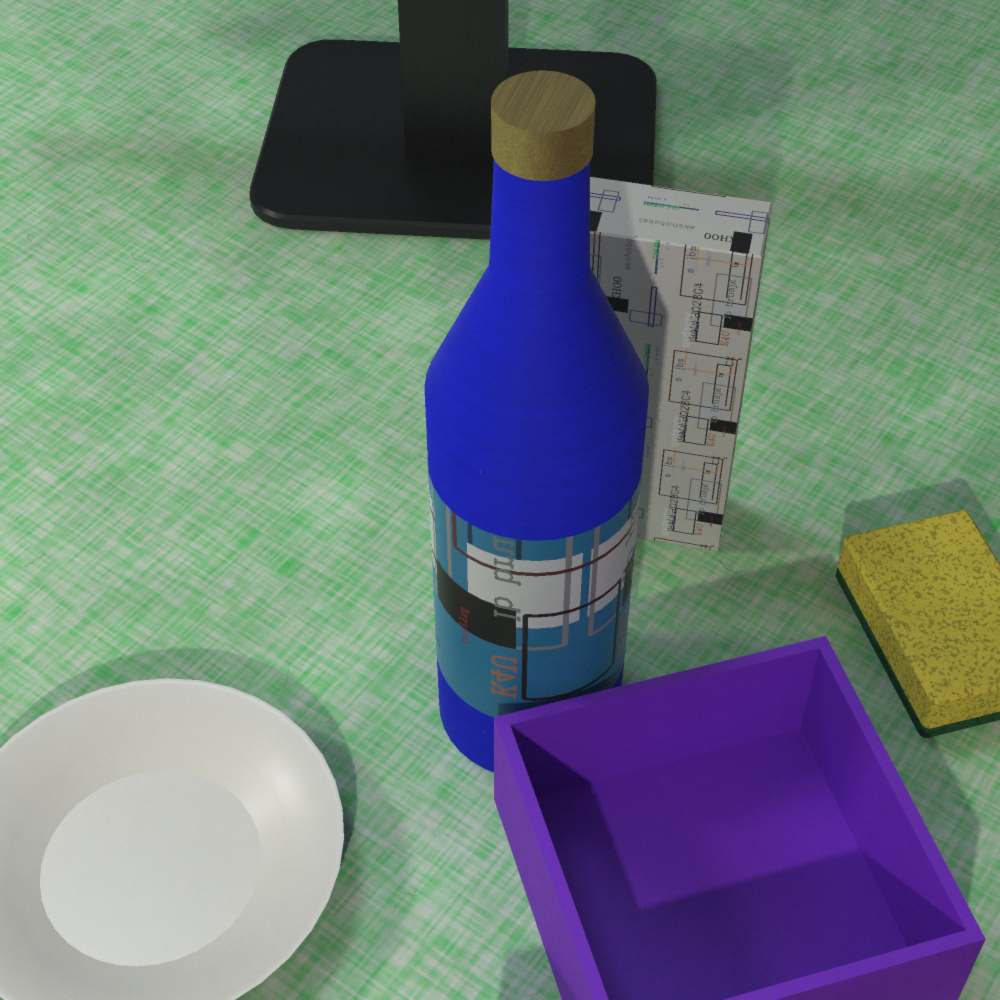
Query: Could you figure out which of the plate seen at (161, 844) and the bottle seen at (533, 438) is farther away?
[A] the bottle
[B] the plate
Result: [B] the plate
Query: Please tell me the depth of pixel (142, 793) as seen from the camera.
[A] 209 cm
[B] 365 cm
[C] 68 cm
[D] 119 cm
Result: [C] 68 cm
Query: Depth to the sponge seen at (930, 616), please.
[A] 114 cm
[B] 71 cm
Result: [B] 71 cm
